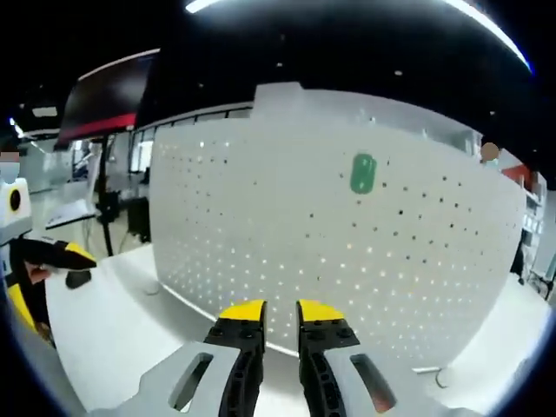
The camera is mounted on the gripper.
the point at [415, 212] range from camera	17 cm
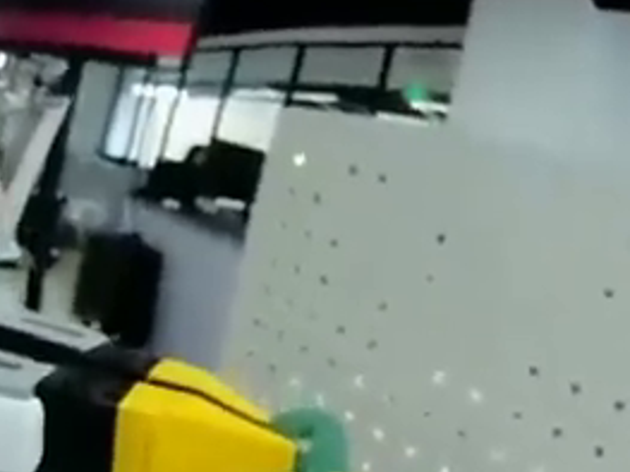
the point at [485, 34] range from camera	280 cm
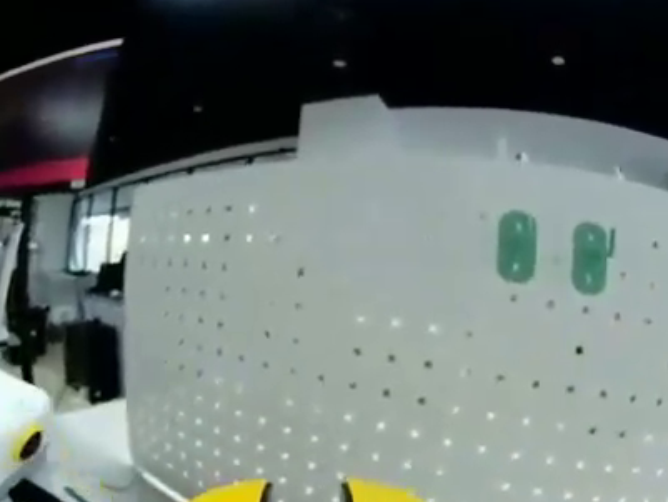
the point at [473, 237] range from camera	22 cm
